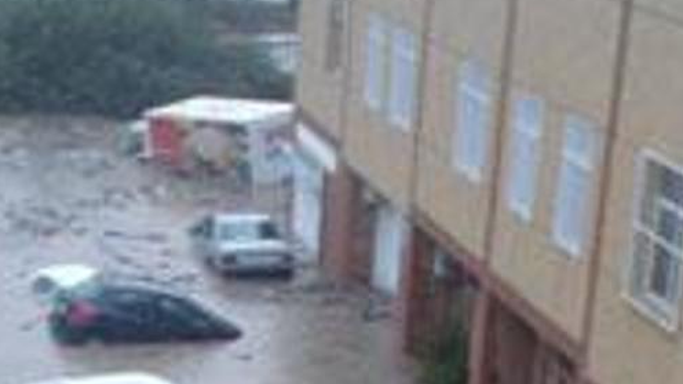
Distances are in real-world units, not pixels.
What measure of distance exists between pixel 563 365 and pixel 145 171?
21820 mm

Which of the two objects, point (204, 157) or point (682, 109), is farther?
point (204, 157)

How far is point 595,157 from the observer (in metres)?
22.1

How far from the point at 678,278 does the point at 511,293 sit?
554 cm

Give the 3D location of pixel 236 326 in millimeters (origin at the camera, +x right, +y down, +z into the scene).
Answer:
(-1747, 2239, 32013)

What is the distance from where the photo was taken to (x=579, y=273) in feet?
73.9

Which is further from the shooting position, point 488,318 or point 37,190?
point 37,190

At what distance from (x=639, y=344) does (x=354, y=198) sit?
14170 mm

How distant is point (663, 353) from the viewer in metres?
20.1

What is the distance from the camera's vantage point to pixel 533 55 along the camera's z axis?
2441cm

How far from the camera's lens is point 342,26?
113 feet

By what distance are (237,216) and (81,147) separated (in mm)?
11994

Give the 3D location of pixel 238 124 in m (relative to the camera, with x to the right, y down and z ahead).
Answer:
(-2.42, -1.59, 45.55)

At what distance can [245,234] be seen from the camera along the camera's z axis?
3618 centimetres

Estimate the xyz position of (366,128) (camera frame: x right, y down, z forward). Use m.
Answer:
(0.43, -1.06, 32.33)

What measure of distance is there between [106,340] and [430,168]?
19.8 feet

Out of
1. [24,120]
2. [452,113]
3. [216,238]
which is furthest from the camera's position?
[24,120]

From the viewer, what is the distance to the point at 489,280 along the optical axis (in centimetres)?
2613

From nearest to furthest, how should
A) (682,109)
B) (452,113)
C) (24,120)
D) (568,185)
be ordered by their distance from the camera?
(682,109) < (568,185) < (452,113) < (24,120)

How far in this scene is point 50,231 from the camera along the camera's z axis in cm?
3869

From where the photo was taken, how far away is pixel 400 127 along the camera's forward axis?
3032 cm

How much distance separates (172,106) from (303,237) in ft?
33.7

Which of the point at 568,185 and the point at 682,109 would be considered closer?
the point at 682,109
